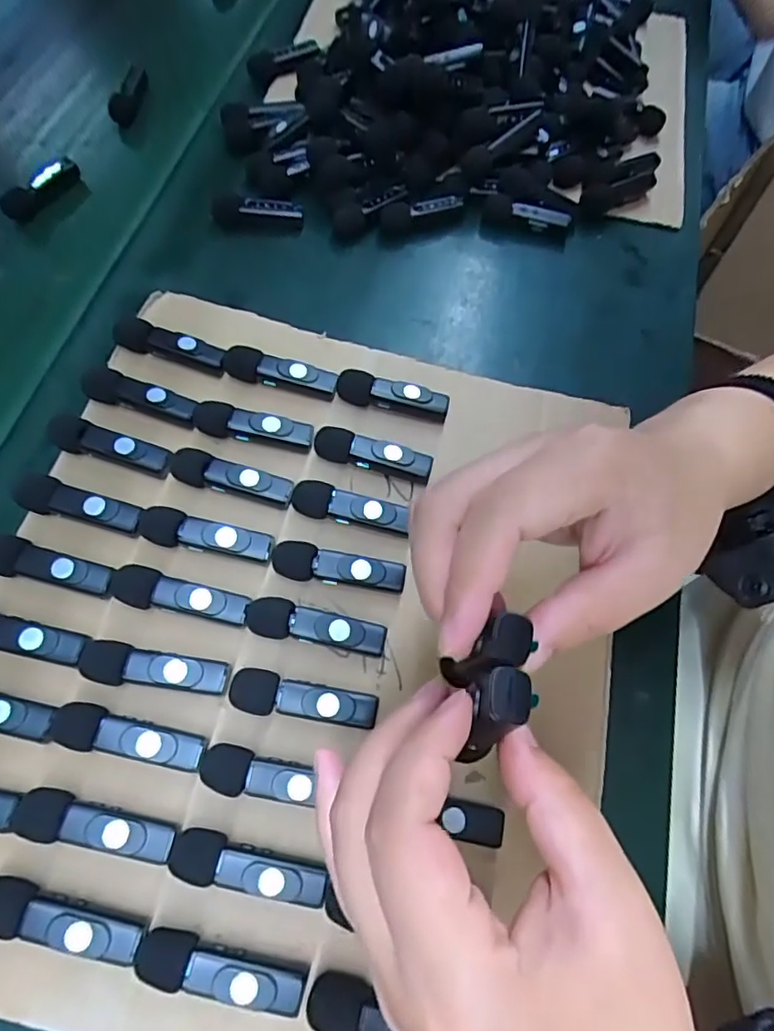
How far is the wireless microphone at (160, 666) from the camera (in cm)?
26.6
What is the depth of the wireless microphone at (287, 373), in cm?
33.7
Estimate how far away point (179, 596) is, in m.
0.275
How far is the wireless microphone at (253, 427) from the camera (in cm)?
32.1
